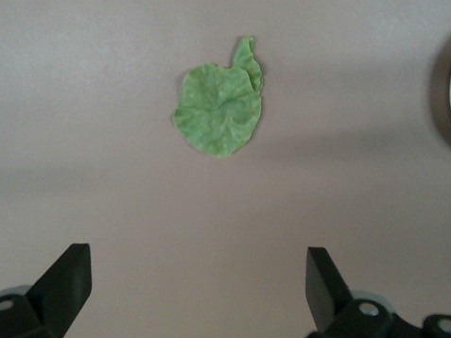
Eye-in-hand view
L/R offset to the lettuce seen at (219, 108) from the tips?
right: 7mm

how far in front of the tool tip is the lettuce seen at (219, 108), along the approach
291mm

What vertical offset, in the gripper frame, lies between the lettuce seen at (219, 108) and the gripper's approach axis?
up: 60mm

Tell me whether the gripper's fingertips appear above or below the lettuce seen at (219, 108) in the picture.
below

